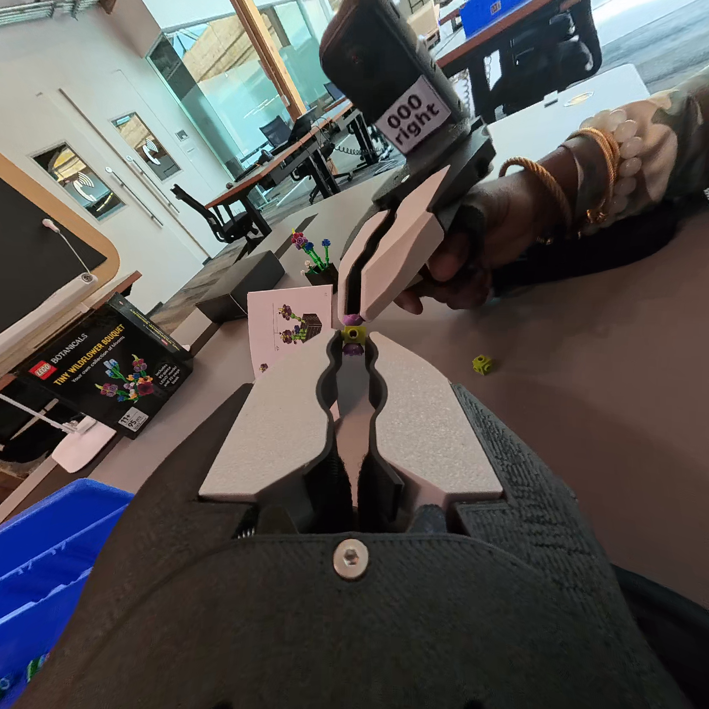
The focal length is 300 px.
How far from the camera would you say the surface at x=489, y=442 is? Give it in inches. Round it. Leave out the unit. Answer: 3
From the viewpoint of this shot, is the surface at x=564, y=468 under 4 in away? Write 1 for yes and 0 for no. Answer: 0
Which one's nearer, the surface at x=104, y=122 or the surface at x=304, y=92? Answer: surface at x=104, y=122
